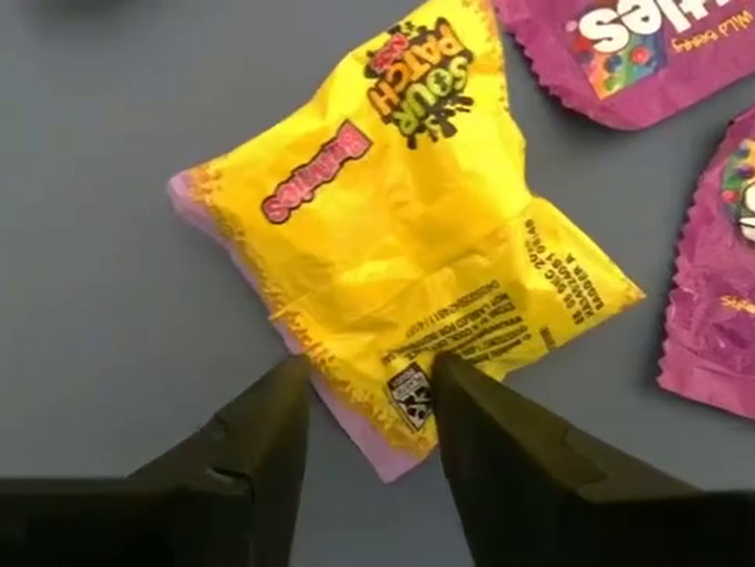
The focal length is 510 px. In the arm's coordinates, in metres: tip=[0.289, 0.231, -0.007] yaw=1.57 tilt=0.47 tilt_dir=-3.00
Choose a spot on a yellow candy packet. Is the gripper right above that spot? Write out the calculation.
Yellow candy packet: pixel (411, 260)
Where the gripper would land: (378, 372)
Offset right in the picture ≈ 0.007 m
Offset up in the picture ≈ 0.022 m
Picture right, in the arm's axes = (cos(yaw), sin(yaw)) = (cos(1.57), sin(1.57)) = (0.001, 1.000)
Picture up, in the arm's axes = (-sin(yaw), cos(yaw)) = (-1.000, 0.001)
Move = offset right × picture right + offset up × picture up = 0.007 × (0.001, 1.000) + 0.022 × (-1.000, 0.001) = (-0.022, 0.007) m
Target = tip + move = (0.289, 0.231) + (-0.022, 0.007) = (0.267, 0.238) m
Length of the move = √((-0.022)² + 0.007²) = 0.023 m
Lined up (within 0.02 m)? 0.023 ≥ 0.02, so no
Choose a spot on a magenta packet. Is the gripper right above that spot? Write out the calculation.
Magenta packet: pixel (746, 315)
Where the gripper would land: (378, 372)
Offset right in the picture ≈ 0.081 m
Offset up in the picture ≈ 0.012 m
Picture right, in the arm's axes = (cos(yaw), sin(yaw)) = (cos(1.57), sin(1.57)) = (0.001, 1.000)
Picture up, in the arm's axes = (-sin(yaw), cos(yaw)) = (-1.000, 0.001)
Move = offset right × picture right + offset up × picture up = 0.081 × (0.001, 1.000) + 0.012 × (-1.000, 0.001) = (-0.012, 0.081) m
Target = tip + move = (0.289, 0.231) + (-0.012, 0.081) = (0.277, 0.312) m
Length of the move = √((-0.012)² + 0.081²) = 0.082 m
Lined up (within 0.02 m)? 0.082 ≥ 0.02, so no
